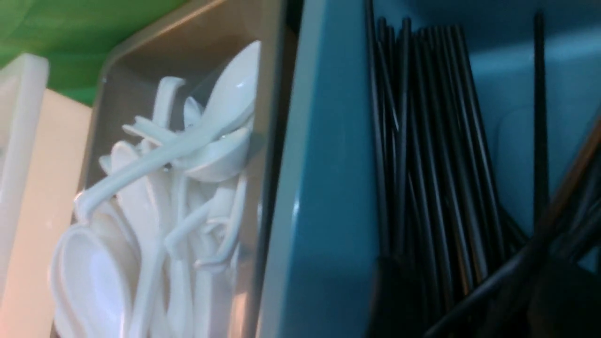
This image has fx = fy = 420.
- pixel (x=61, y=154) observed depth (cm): 36
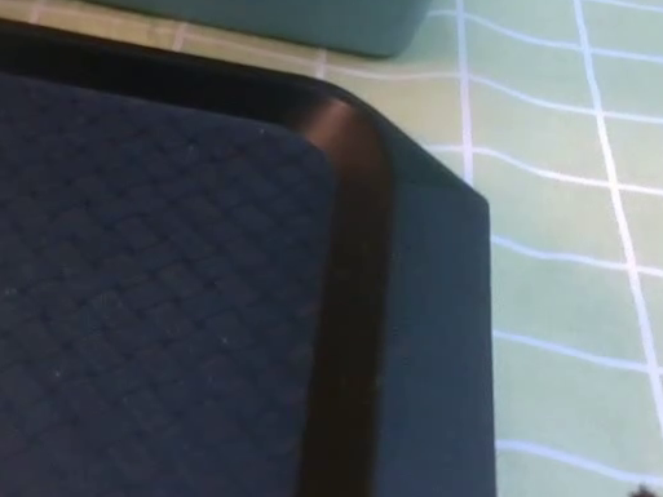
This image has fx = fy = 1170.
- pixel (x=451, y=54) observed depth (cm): 42
